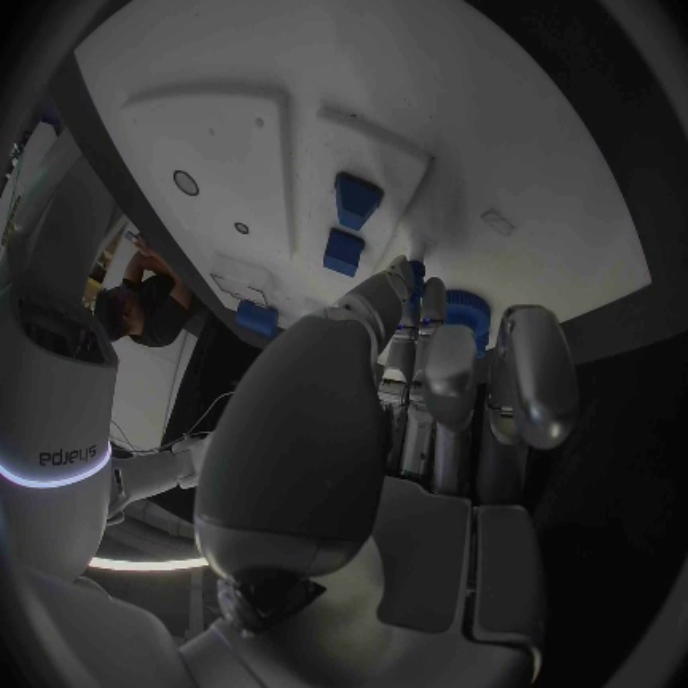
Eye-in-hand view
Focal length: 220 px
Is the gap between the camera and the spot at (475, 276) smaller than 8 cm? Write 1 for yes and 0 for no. 0
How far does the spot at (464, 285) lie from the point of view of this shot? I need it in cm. Roughly 13.3 cm from the viewpoint.
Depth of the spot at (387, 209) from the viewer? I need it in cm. I'd say 9.8 cm.
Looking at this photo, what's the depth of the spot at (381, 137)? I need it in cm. Roughly 7.0 cm from the viewpoint.
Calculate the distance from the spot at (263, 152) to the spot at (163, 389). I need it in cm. Approximately 186.8 cm.
